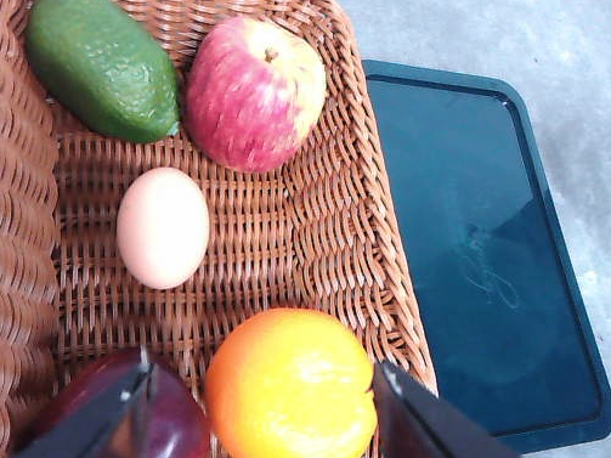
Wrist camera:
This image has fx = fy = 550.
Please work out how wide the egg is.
0.043 metres or so.
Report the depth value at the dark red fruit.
It's about 0.203 metres away.
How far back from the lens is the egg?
Roughly 0.250 metres.
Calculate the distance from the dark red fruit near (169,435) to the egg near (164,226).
About 0.092 metres apart.
